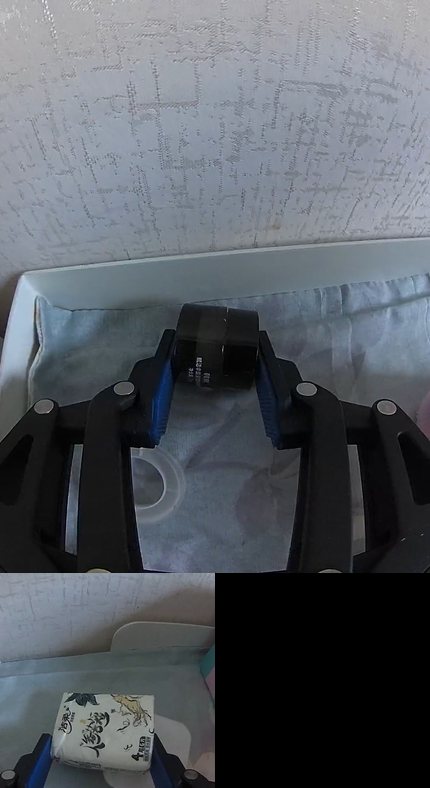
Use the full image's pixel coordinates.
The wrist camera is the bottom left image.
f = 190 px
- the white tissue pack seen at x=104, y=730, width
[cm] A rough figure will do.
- Something like 6 cm.
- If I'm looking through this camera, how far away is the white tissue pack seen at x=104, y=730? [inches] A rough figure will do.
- About 4 in from the camera.
